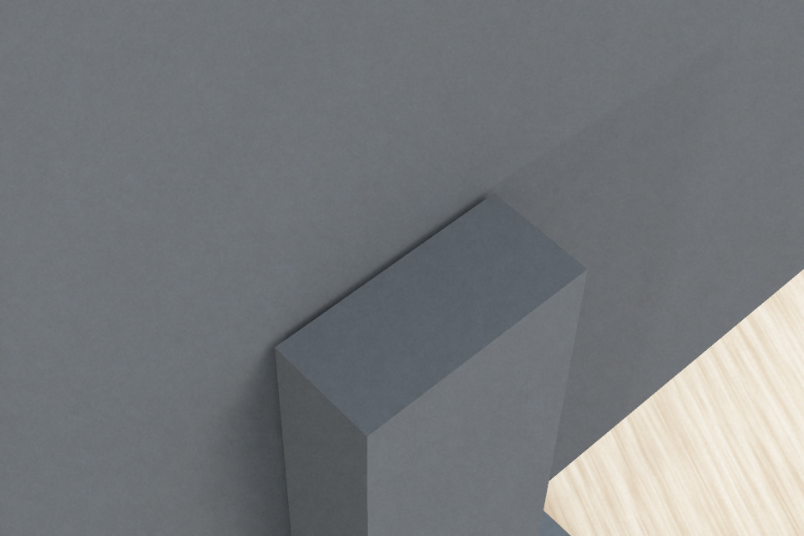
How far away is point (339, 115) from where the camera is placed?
244 millimetres

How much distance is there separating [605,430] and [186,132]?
9.87 inches

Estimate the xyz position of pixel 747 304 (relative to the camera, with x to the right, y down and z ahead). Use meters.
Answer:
(0.106, 0.011, 0.466)

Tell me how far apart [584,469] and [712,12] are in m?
0.293

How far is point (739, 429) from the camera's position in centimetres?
59.3

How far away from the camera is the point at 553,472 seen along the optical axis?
1.424ft

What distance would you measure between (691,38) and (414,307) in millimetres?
90

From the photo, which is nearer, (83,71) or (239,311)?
(83,71)

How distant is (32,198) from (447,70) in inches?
3.26

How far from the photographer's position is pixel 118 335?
23.9 centimetres

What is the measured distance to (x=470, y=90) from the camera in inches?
10.57

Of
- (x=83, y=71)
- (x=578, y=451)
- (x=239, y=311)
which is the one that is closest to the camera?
(x=83, y=71)

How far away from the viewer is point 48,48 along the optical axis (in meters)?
0.190

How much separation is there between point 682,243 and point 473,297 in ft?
0.416

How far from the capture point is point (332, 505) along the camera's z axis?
297mm

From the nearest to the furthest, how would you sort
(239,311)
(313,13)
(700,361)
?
(313,13) → (239,311) → (700,361)

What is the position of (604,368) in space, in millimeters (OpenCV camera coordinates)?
(54, 27, 410)

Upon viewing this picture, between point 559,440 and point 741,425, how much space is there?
196 mm

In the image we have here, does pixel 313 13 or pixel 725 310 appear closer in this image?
pixel 313 13

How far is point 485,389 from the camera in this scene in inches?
11.27

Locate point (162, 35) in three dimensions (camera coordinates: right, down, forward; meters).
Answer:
(-0.032, -0.031, 0.203)

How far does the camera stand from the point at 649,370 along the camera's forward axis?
17.26 inches

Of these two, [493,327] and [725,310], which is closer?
[493,327]
